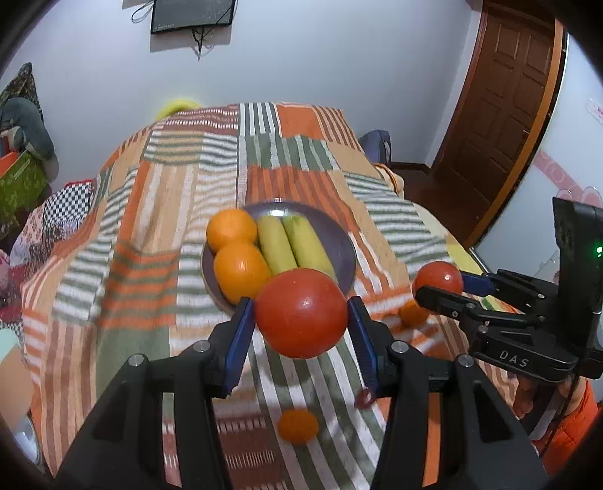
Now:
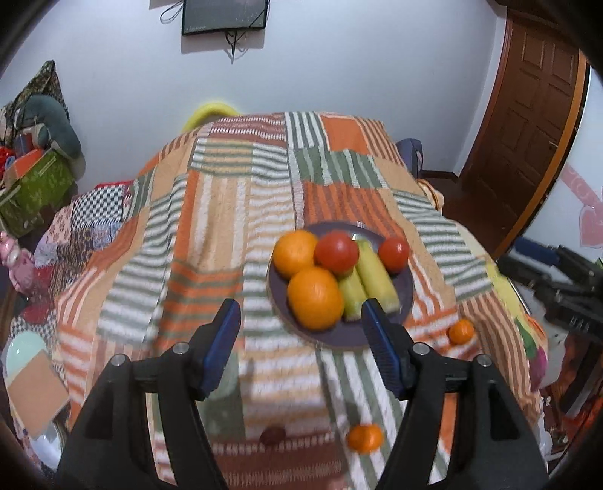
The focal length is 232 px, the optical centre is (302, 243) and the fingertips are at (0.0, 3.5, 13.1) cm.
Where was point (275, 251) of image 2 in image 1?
[208, 229]
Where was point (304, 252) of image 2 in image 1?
[235, 228]
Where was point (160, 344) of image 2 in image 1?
[103, 322]
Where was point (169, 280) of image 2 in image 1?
[111, 261]
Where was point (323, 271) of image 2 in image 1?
[247, 243]
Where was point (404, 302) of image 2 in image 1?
[343, 278]
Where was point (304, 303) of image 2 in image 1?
[225, 275]
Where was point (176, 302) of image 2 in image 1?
[118, 282]
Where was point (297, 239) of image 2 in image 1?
[228, 216]
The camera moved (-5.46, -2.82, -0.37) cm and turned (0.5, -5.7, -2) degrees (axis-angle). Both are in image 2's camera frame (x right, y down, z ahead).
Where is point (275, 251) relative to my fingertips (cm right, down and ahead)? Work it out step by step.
Match in image 1: (208, 229)
Lens distortion: too large to triangulate
Depth ≈ 27.8 cm
Right of the camera = (x - centre x) · depth / focal length = (275 - 302) · 27.8 / 232 = -3.2 cm
Down from the camera = (y - centre y) · depth / focal length = (251 - 243) · 27.8 / 232 = 1.0 cm
From the fingertips = (right, down, depth) - fingertips = (-3.2, 1.0, 27.8) - (0.0, 3.5, 13.1) = (-3.2, -2.5, 14.7) cm
Would the fingertips close on that exact spot? no
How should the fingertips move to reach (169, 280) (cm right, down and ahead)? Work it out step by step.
Match in image 1: (111, 261)
Lens distortion: too large to triangulate
Depth ≈ 24.1 cm
Right of the camera ≈ -15.8 cm
Down from the camera ≈ 4.4 cm
From the fingertips = (right, down, depth) - fingertips = (-15.8, 4.4, 24.1) - (0.0, 3.5, 13.1) = (-15.8, 0.9, 11.0) cm
Would the fingertips close on that exact spot? no
